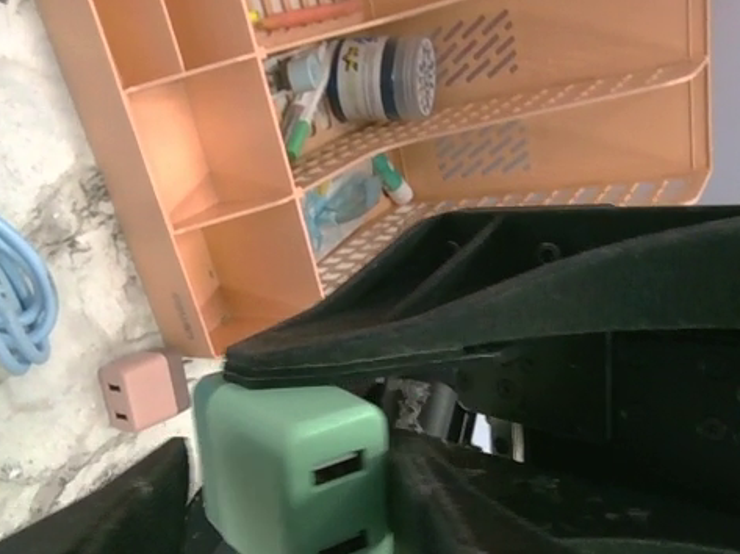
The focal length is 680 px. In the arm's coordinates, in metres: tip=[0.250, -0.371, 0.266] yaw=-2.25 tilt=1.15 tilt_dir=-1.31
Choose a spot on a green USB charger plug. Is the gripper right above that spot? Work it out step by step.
Green USB charger plug: pixel (293, 482)
Going straight down, the gripper lands at: (287, 449)
Error right in the picture ~ -0.012 m
Error up in the picture ~ -0.004 m
Picture right, in the arm's axes = (cos(yaw), sin(yaw)) = (cos(-2.25), sin(-2.25)) = (-0.628, -0.778)
Picture up, in the arm's axes = (-sin(yaw), cos(yaw)) = (0.778, -0.628)
Move = error right * picture right + error up * picture up = -0.012 * (-0.628, -0.778) + (-0.004) * (0.778, -0.628) = (0.004, 0.012) m
Goal = tip + move = (0.250, -0.371) + (0.004, 0.012) = (0.254, -0.359) m
Length of the move = sqrt(0.004**2 + 0.012**2) = 0.013 m
Lined up (within 0.02 m)? 0.013 < 0.02, so yes
